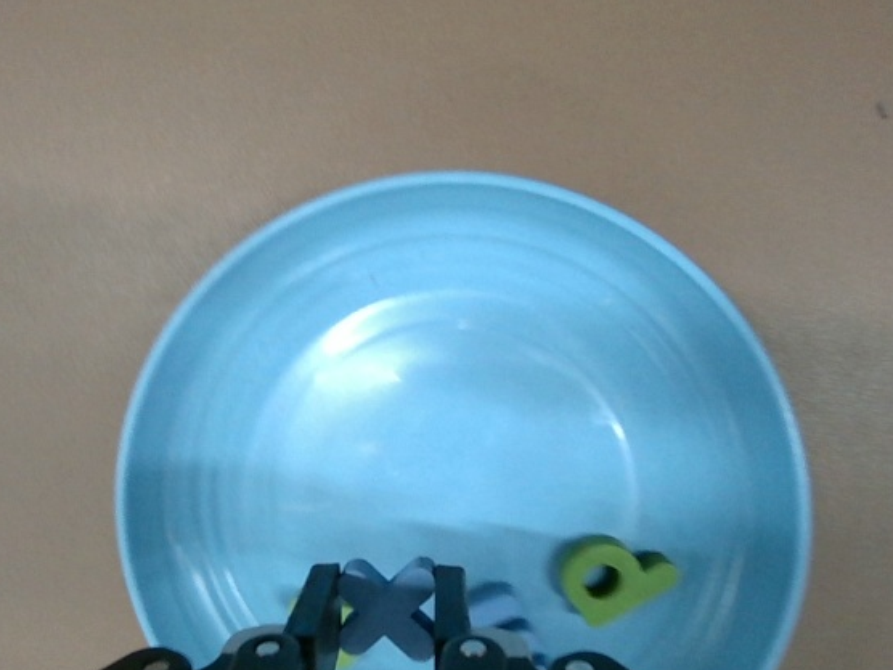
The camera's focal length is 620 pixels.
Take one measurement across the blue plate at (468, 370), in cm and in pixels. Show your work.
Physical span ≈ 19.1 cm
Opposite edges: (134, 392), (806, 479)
Apparent span = √((806 − 134)² + (479 − 392)²) = 678 px
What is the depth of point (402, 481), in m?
0.202
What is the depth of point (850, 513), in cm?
19.4
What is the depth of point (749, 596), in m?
0.181
